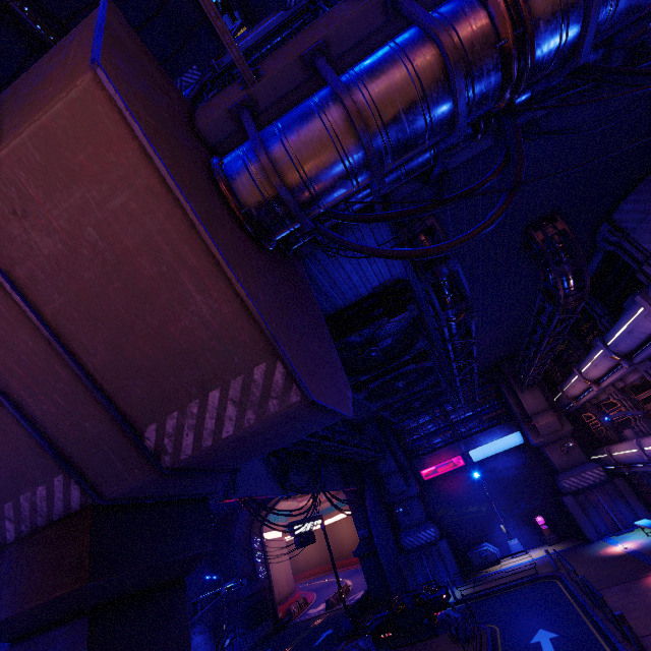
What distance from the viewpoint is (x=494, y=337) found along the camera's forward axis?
21.2m

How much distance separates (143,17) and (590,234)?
18.1m

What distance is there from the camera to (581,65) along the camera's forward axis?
213 inches

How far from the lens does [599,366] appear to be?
17.5 m

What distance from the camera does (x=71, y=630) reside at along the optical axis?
17.5 ft

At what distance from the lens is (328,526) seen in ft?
218

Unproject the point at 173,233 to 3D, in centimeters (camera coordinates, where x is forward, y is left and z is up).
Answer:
(423, 198, 120)

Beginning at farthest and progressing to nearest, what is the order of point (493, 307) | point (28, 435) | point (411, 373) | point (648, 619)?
point (411, 373) > point (493, 307) > point (648, 619) > point (28, 435)

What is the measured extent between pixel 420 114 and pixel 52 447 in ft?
26.3

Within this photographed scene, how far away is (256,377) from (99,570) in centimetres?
424

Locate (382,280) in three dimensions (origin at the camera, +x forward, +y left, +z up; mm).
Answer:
(12125, -2141, 1686)

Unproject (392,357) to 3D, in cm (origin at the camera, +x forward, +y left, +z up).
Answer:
(1620, -332, -159)

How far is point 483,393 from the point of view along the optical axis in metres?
28.1

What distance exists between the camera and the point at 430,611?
16750 millimetres

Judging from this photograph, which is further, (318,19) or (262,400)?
(318,19)

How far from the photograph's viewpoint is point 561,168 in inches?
403

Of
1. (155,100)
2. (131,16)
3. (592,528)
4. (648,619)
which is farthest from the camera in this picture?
(592,528)

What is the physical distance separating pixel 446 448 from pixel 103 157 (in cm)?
3157

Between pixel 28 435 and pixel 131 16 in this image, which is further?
pixel 131 16

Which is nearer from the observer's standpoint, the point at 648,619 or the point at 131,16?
the point at 131,16

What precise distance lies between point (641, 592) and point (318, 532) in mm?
65366

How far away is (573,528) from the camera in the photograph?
2339cm

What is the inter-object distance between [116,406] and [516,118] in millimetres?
8186
